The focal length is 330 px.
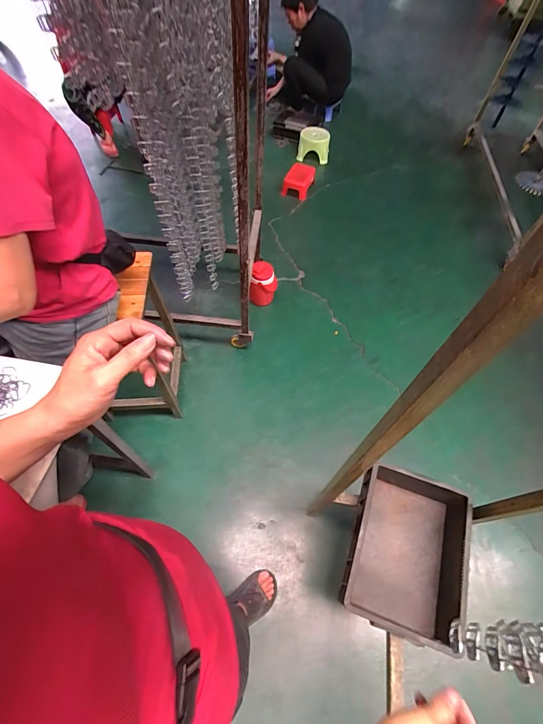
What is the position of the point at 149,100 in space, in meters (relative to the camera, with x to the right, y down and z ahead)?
(-0.321, -0.690, 0.883)

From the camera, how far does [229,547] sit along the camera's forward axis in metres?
1.15

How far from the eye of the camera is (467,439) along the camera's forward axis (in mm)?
1440

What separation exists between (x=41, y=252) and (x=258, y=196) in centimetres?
102.0

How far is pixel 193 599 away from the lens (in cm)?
34.5

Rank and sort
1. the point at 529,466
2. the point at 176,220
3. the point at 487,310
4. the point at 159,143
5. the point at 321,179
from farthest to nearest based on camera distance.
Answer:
the point at 321,179 → the point at 529,466 → the point at 176,220 → the point at 159,143 → the point at 487,310

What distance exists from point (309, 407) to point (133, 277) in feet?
2.81

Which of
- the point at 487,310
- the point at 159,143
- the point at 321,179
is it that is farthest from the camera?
the point at 321,179

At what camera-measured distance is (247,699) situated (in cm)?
99.0

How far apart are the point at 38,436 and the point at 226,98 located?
3.332ft

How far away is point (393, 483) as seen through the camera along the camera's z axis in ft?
3.05

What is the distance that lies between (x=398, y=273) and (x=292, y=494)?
1429 millimetres

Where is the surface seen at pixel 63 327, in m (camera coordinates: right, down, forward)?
(-0.480, -0.079, 0.771)

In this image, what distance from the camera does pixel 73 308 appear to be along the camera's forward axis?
2.467 feet

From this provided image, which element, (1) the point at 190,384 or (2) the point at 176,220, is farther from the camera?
(1) the point at 190,384

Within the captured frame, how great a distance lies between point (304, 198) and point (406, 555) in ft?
7.22

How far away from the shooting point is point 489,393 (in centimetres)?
151.3

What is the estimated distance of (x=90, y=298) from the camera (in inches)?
29.83

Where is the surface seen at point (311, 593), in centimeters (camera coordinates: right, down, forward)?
(13.3, 77.1, 111.7)

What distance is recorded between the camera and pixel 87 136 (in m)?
2.19

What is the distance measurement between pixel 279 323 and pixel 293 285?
0.893ft

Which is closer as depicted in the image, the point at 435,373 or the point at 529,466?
the point at 435,373

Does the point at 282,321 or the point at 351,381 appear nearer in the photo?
the point at 351,381
